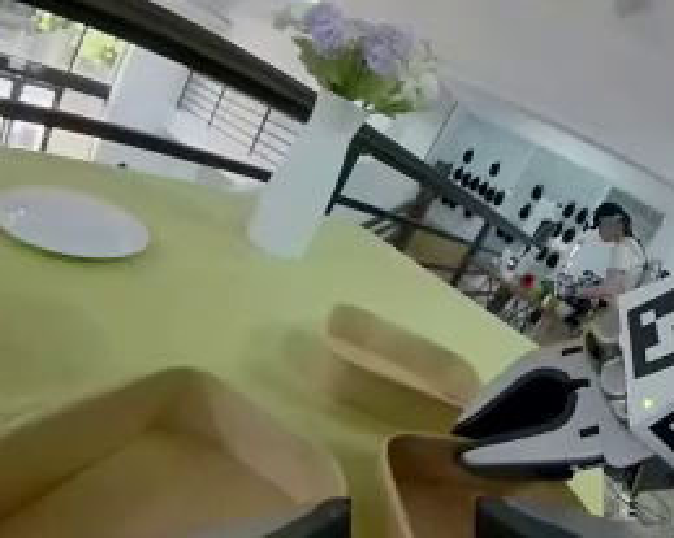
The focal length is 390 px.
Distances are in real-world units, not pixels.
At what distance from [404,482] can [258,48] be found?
6.23 m

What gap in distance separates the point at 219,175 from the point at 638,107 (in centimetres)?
390.6

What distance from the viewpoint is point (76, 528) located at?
137 millimetres

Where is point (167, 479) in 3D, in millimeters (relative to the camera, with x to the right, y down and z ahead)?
(-89, 103, 180)

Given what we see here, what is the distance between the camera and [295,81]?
0.88 m

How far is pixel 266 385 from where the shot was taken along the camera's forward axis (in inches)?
11.53

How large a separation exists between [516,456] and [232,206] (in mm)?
601

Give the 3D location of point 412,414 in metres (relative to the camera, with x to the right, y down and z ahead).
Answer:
(0.060, 0.120, 0.304)

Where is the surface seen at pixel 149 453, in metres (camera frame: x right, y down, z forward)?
(-0.100, 0.092, 0.187)

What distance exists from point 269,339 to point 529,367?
22.5 cm

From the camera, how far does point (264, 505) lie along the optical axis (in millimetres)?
188

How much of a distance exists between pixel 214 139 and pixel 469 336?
543.4 centimetres

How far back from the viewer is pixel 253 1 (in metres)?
5.30

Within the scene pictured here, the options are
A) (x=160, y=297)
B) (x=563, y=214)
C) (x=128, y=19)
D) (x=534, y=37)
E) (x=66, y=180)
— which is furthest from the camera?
(x=563, y=214)

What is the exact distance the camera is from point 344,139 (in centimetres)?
54.9

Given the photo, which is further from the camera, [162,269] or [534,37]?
[534,37]

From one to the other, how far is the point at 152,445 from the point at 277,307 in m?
0.24

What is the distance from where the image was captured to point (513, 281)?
2235mm

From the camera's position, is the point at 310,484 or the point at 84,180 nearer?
the point at 310,484

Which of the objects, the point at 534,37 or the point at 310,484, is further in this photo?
the point at 534,37

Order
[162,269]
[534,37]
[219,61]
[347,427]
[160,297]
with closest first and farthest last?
[347,427], [160,297], [162,269], [219,61], [534,37]

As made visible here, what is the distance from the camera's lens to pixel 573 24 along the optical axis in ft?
10.83

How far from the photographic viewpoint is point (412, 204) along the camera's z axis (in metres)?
3.77
